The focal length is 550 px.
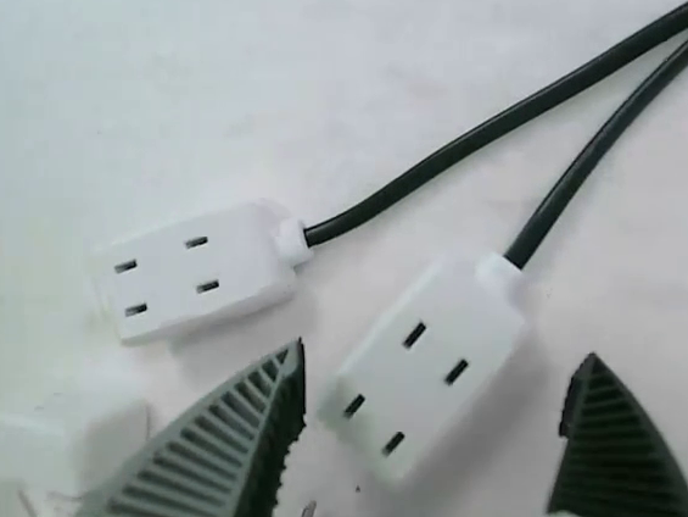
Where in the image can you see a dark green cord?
(581,170)

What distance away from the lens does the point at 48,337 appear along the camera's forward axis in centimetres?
18.8

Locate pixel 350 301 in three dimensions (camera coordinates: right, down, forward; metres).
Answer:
(0.002, 0.012, 0.152)

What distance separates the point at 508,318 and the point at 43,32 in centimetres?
18.1

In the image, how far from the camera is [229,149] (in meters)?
0.165

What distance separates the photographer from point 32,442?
15.2 centimetres

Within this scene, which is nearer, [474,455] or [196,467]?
[196,467]

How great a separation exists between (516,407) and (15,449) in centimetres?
13.7

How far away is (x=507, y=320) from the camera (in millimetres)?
127

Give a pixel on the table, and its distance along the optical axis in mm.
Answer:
(191,84), 169 mm

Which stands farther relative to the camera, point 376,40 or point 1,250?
point 1,250

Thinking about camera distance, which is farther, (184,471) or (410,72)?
(410,72)

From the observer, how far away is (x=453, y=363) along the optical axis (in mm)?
129

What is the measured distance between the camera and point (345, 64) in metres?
0.153

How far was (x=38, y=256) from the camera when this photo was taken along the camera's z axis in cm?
19.0

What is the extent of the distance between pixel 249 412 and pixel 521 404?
0.233ft

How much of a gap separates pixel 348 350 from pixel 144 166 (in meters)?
0.088

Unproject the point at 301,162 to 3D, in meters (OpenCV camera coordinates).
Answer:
(-0.012, -0.027, 0.157)

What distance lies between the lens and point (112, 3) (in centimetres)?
18.0

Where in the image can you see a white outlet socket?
[424,372]
